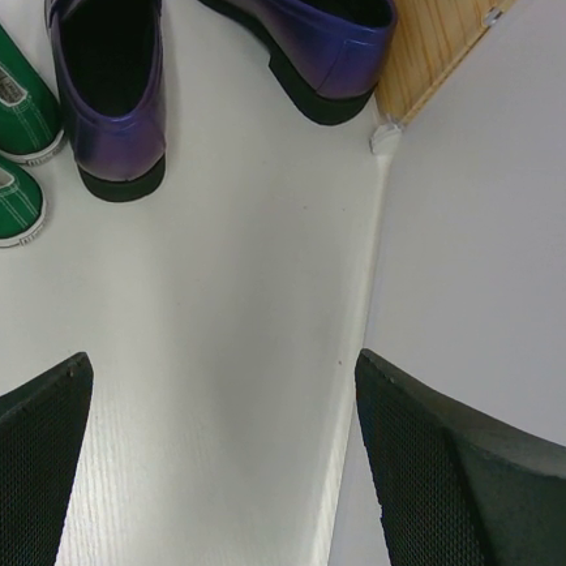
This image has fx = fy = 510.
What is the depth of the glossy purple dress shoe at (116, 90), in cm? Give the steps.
Physical span ≈ 7.3 cm
Endpoints: (60, 93), (164, 89)
Span in pixels = √((164 − 60)² + (93 − 89)²) = 104 px
Distance = focal length × physical span ÷ span in pixels = 510 × 7.3 ÷ 104 = 35.8 cm
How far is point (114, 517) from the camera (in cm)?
38.3
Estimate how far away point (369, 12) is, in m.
0.392
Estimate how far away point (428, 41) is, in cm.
38.3
